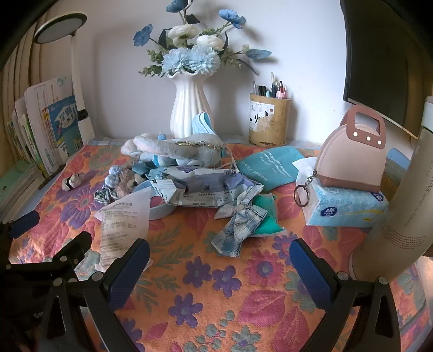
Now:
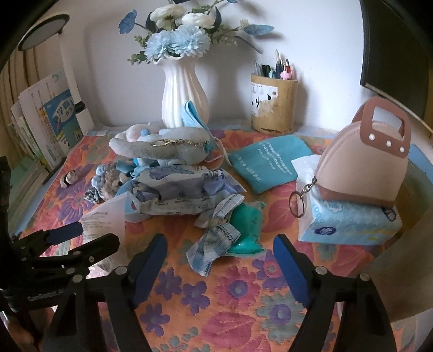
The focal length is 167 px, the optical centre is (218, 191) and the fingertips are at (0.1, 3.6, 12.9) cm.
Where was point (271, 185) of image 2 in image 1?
[275, 185]
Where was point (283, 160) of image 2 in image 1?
[282, 166]
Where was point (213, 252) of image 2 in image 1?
[245, 229]
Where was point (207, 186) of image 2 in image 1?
[227, 181]
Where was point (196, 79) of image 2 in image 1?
[204, 95]
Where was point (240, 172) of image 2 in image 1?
[248, 175]
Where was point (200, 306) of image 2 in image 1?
[233, 288]
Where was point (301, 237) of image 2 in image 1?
[308, 222]
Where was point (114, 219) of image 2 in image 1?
[139, 210]
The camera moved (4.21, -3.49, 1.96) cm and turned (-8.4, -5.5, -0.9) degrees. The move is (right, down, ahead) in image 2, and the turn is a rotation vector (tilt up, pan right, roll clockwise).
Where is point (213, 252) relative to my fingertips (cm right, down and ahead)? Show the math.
In image 1: (245, 229)
Lens distortion: small
Without the rotation = (245, 229) rotated by (8.4, 5.5, 0.9) degrees = (261, 205)
Parallax in x = 261 - 213 = 48 px
Pixels from centre = 261 - 218 = 43 px
Depth = (focal length * move right - pixels from centre * move ahead) / parallax = (167 * 4.21 - 43 * 1.96) / 48 = (703.07 - 84.28) / 48 = 618.79 / 48 = 12.9 cm
Right of the camera ≈ -0.4 cm
Down from the camera ≈ 4.9 cm
Offset = (right, down, depth) - fingertips = (-0.4, 4.9, 12.9) - (0.1, 3.6, 12.9) = (-0.5, 1.3, 0.0) cm
Would the fingertips close on that exact spot? maybe
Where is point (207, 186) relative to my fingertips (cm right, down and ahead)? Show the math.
In image 1: (227, 181)
Lens distortion: small
Without the rotation = (227, 181) rotated by (8.4, 5.5, 0.9) degrees = (244, 156)
Parallax in x = 244 - 207 = 37 px
Pixels from centre = 244 - 218 = 26 px
Depth = (focal length * move right - pixels from centre * move ahead) / parallax = (167 * 4.21 - 26 * 1.96) / 37 = (703.07 - 50.96) / 37 = 652.11 / 37 = 17.6 cm
Right of the camera = (x - centre x) * depth / focal length = (207 - 218) * 17.6 / 167 = -1.2 cm
Down from the camera = (y - centre y) * depth / focal length = (186 - 191) * 17.6 / 167 = -0.5 cm
Offset = (right, down, depth) - fingertips = (-1.2, -0.5, 17.6) - (0.1, 3.6, 12.9) = (-1.3, -4.1, 4.7) cm
Would the fingertips close on that exact spot? no
